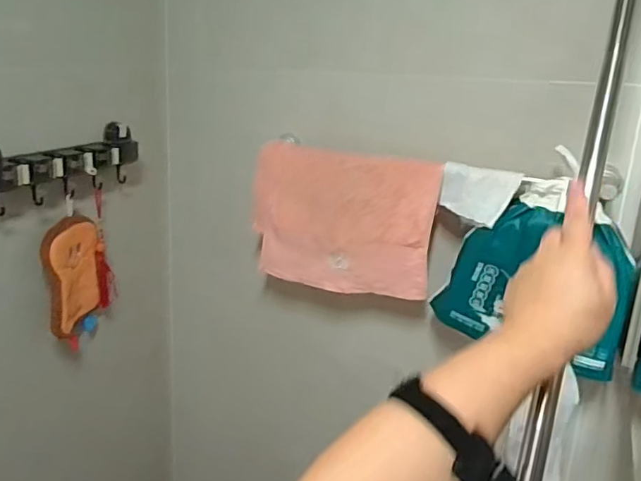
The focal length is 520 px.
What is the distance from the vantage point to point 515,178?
2.899 feet

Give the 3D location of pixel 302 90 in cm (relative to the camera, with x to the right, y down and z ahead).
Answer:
(-5.1, -38.2, 129.2)

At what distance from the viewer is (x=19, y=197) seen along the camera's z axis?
830mm

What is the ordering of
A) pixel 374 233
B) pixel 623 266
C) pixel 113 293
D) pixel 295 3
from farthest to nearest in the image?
pixel 295 3, pixel 113 293, pixel 374 233, pixel 623 266

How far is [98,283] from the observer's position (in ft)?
3.415

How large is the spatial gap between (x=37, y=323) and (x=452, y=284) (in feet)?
2.507

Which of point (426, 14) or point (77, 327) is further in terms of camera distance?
point (426, 14)

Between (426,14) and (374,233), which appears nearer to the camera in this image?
(374,233)

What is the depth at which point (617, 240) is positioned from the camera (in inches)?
33.18

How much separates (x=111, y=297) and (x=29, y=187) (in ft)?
1.069

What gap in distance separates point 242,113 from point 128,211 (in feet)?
1.221

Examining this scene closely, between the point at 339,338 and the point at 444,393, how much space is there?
914 mm

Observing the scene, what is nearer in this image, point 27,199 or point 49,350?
point 27,199

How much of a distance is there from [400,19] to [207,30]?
0.449 meters

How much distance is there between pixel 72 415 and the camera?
1077 mm

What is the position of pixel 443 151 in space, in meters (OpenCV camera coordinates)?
(0.277, -0.212, 1.236)

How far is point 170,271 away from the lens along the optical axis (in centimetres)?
128.2

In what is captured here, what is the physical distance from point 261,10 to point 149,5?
0.264m

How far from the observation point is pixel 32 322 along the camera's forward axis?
948 mm

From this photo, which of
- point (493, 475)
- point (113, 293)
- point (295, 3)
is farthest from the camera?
point (295, 3)

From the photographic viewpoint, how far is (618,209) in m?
0.886

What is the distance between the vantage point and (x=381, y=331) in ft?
4.004

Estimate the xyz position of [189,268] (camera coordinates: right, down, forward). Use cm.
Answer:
(-33.8, 6.7, 131.2)
